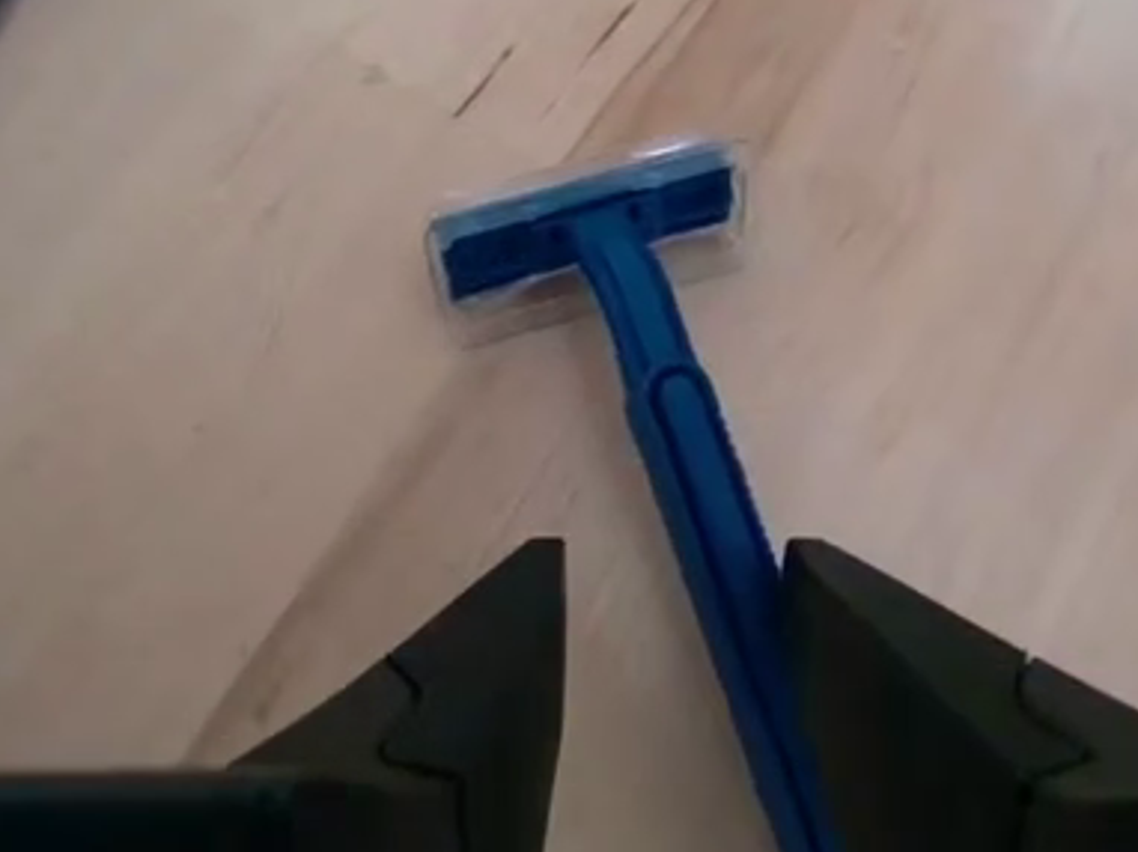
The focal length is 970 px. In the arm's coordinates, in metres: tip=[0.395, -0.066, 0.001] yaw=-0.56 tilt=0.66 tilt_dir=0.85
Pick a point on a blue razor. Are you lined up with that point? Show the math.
Blue razor: pixel (656, 367)
Going straight down, the gripper lands at: (680, 591)
Error right in the picture ≈ -0.004 m
Error up in the picture ≈ 0.022 m
Picture right, in the arm's axes = (cos(yaw), sin(yaw)) = (cos(-0.56), sin(-0.56)) = (0.847, -0.531)
Picture up, in the arm's axes = (-sin(yaw), cos(yaw)) = (0.531, 0.847)
Move = error right × picture right + error up × picture up = -0.004 × (0.847, -0.531) + 0.022 × (0.531, 0.847) = (0.008, 0.021) m
Target = tip + move = (0.395, -0.066) + (0.008, 0.021) = (0.403, -0.045) m
Length of the move = √(0.008² + 0.021²) = 0.022 m
Lined up (within 0.02 m)? 0.022 ≥ 0.02, so no
